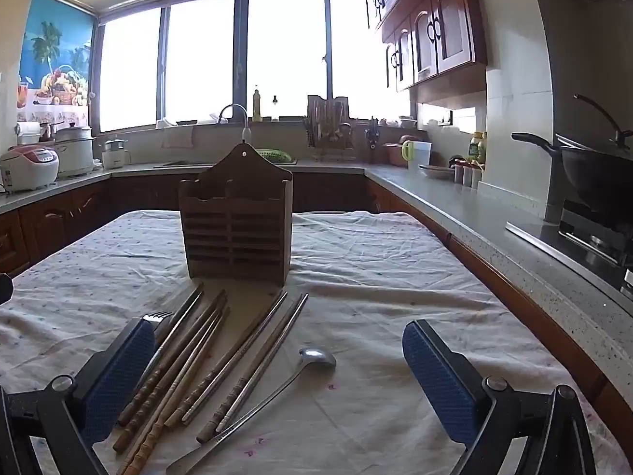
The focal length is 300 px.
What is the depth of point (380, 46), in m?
1.720
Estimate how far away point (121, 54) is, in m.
1.949
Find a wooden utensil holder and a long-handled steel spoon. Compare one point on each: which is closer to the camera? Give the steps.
Wooden utensil holder: pixel (237, 206), depth: about 37.0 cm
Long-handled steel spoon: pixel (184, 465), depth: about 14.2 cm
Compare the depths: 14.2 < 37.0
Closer to the camera: long-handled steel spoon
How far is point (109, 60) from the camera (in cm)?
196.3
